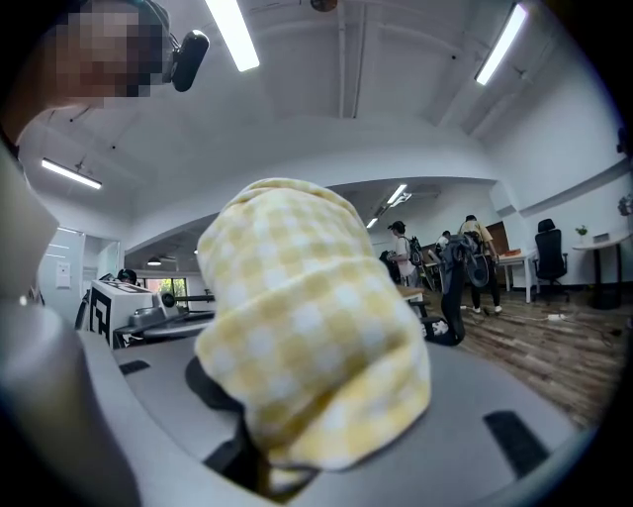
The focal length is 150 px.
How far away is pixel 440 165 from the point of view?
5.032 ft

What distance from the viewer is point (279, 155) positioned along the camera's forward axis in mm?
1737

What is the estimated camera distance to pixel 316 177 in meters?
1.669

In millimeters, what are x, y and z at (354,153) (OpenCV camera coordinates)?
(556, -1257, 1670)

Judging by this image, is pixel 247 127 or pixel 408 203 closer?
pixel 247 127

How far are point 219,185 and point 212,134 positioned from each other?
1.107m

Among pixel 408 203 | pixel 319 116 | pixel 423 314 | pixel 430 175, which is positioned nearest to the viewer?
pixel 423 314

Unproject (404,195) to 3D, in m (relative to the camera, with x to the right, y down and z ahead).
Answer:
(2.460, -1.502, 3.444)

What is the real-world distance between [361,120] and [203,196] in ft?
8.358

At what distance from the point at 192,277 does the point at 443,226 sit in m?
8.830

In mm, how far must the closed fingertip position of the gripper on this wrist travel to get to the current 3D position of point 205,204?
2296

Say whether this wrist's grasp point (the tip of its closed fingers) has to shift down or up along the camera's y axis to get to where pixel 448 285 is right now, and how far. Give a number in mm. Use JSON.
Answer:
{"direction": "down", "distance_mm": 231}

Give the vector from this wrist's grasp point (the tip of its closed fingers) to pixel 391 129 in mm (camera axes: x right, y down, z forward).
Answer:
(1190, -1870, 1571)

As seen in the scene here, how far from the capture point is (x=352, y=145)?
168.8cm

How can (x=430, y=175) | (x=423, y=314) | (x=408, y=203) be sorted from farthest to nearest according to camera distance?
(x=408, y=203)
(x=430, y=175)
(x=423, y=314)

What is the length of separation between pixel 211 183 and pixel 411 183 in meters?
2.804

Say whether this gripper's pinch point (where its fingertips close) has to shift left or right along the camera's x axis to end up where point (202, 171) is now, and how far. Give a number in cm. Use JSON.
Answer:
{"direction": "left", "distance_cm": 163.1}

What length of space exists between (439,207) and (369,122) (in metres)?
3.161

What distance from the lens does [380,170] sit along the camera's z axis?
1613 millimetres

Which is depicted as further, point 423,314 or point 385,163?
point 385,163

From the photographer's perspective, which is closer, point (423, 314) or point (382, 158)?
point (423, 314)

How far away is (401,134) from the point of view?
65.20 inches

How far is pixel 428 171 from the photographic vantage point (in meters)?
1.544

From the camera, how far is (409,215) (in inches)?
183.30

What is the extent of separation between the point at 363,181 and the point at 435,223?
137.88 inches

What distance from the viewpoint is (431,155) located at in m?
1.568

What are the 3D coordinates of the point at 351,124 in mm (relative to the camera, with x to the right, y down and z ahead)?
(586, -1847, 1728)
